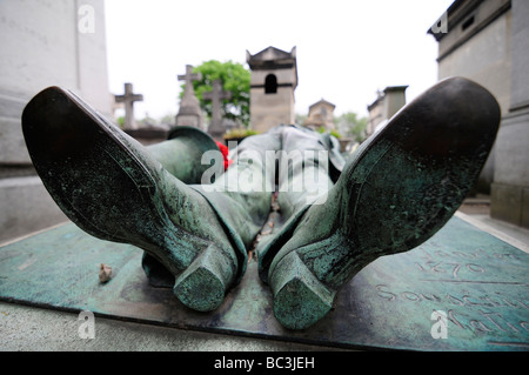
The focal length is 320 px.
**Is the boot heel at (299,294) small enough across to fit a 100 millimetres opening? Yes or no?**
yes

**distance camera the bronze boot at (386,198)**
326 millimetres

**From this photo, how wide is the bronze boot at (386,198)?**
110 millimetres

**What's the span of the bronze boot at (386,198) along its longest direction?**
309 millimetres

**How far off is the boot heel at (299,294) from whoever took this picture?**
341 millimetres

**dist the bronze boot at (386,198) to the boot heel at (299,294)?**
134 millimetres

